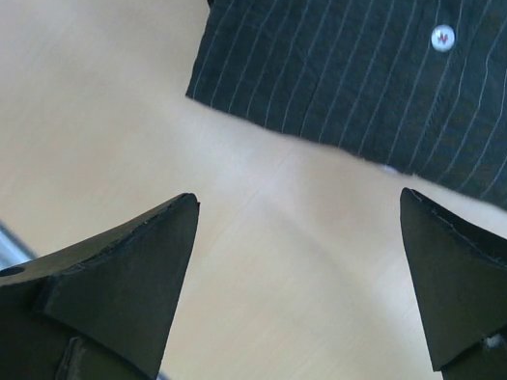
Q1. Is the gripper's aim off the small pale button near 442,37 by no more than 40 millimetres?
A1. No

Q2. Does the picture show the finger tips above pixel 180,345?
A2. Yes

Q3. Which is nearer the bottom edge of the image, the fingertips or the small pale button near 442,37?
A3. The fingertips

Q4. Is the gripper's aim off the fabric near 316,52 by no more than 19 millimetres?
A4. Yes

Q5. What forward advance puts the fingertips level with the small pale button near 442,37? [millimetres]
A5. 89 millimetres

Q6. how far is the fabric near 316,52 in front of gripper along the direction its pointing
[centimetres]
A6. 9.4 centimetres

